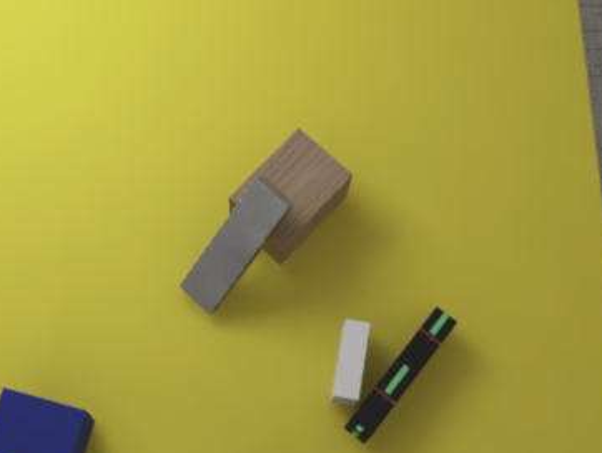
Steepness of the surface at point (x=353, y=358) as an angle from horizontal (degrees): 0
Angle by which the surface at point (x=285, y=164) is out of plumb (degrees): 90
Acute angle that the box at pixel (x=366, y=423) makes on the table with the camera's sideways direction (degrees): 52
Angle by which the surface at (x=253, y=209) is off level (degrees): 41
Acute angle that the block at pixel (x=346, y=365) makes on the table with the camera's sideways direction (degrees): 80
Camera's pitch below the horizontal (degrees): 72
